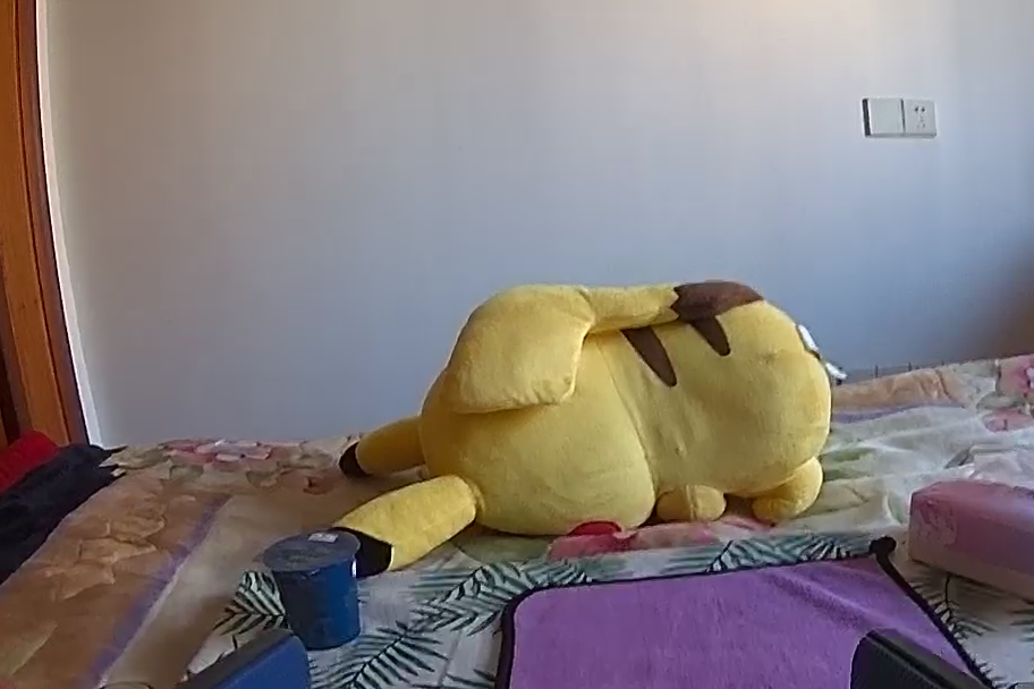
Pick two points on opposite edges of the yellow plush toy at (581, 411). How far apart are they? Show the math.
True size: about 20.7 cm
Edge pixels: (566, 287), (595, 520)
Apparent size = sqrt((595 - 566)^2 + (520 - 287)^2) = 235 px
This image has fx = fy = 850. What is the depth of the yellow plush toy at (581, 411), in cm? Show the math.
Depth = focal length * true size / apparent size = 850 * 20.7 / 235 = 74.9 cm
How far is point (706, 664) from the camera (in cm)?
48.3
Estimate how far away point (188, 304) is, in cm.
168.3
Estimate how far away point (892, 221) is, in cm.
167.4
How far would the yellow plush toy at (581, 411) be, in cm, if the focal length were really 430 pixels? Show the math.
Depth = focal length * true size / apparent size = 430 * 20.7 / 235 = 37.9 cm
